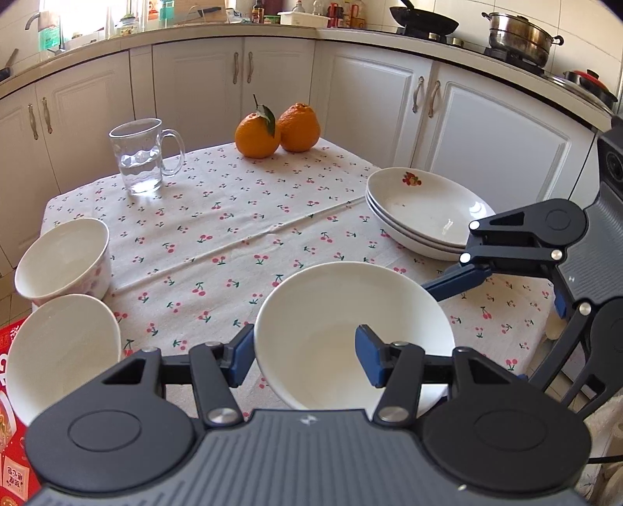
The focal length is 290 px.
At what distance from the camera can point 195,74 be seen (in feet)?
2.947

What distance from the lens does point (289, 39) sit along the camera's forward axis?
101.3 centimetres

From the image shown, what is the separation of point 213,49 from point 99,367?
1163 mm

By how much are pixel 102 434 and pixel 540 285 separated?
0.445m

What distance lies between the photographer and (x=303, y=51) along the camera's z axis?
1097 mm

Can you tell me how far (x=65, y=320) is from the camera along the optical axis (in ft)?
0.523

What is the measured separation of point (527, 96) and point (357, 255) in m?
0.806

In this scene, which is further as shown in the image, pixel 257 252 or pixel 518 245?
pixel 257 252

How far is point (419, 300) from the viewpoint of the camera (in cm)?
16.9

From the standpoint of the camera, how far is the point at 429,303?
165mm

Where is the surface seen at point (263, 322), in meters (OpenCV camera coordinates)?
(-0.024, 0.032, 0.148)

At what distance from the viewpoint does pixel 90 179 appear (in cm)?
86.0

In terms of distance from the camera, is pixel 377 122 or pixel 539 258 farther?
pixel 377 122

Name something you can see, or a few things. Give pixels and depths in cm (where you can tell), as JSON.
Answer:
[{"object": "cherry-print tablecloth", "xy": [234, 241], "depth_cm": 30.9}, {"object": "white bowl", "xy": [349, 335]}, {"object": "red carton", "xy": [12, 448]}]

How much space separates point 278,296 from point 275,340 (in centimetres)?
2.7

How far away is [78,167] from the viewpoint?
798mm

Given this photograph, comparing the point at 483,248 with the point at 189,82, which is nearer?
the point at 483,248

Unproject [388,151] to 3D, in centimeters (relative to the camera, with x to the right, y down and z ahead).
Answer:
(32.1, -44.7, 109.0)
